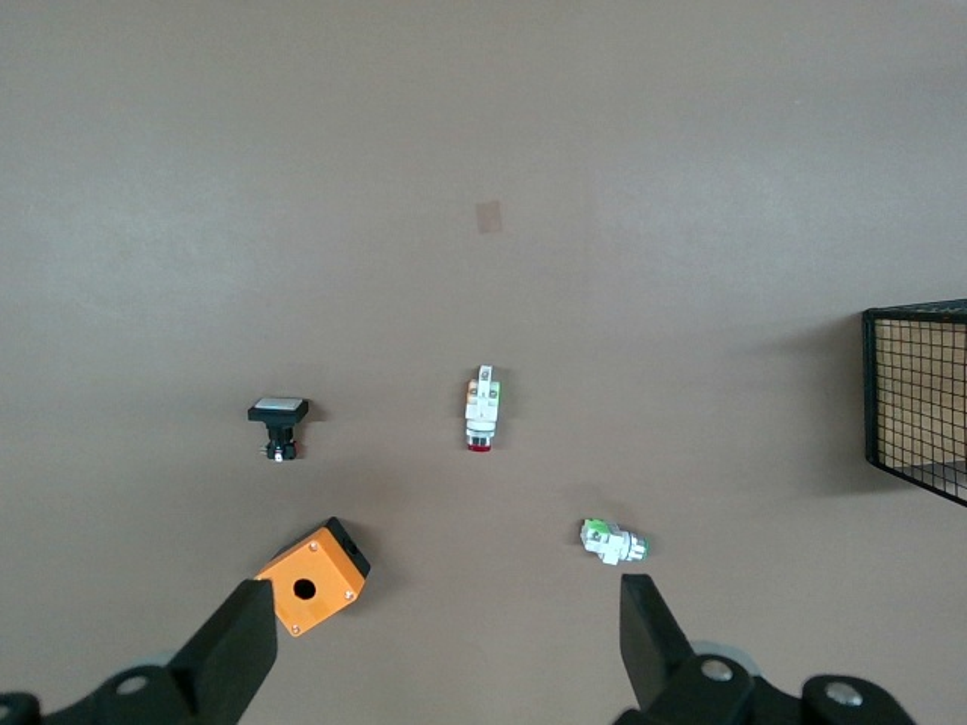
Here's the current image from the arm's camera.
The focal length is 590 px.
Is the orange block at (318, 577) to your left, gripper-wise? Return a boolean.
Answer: True
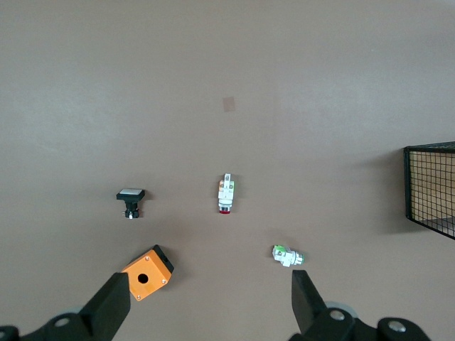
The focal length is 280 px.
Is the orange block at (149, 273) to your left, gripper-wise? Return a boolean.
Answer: True
